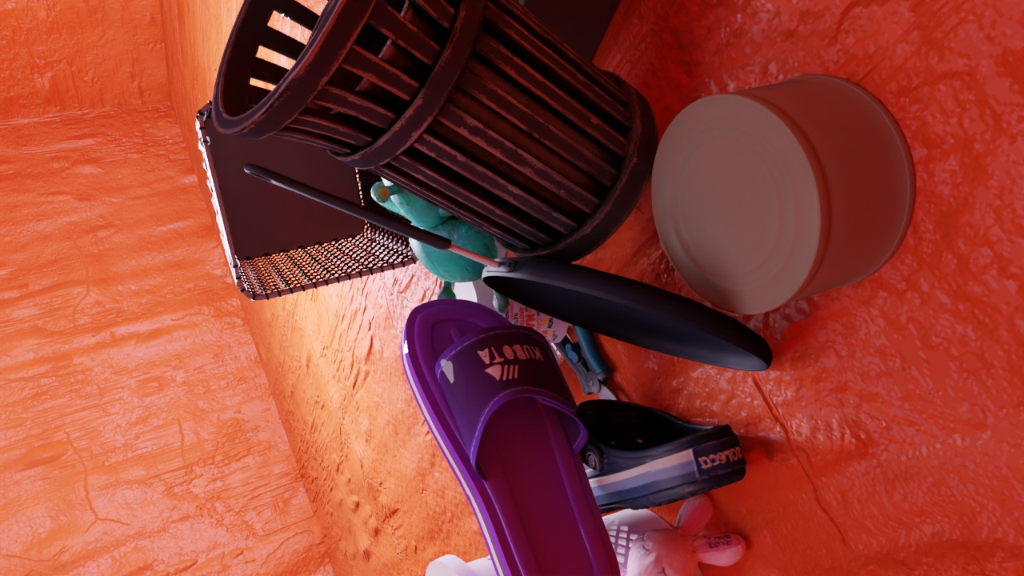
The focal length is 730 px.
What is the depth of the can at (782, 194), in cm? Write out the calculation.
Opposite edges: (651, 194), (914, 194)
Real size ≈ 15.2 cm
Size in the image = 914 - 651 = 263 px
Depth = focal length * real size / size in the image = 730 * 15.2 / 263 = 42.2 cm
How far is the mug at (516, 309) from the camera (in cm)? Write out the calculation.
Opposite edges: (497, 254), (567, 336)
Real size ≈ 10.2 cm
Size in the image = sqrt((567 - 497)^2 + (336 - 254)^2) = 108 px
Depth = focal length * real size / size in the image = 730 * 10.2 / 108 = 68.9 cm
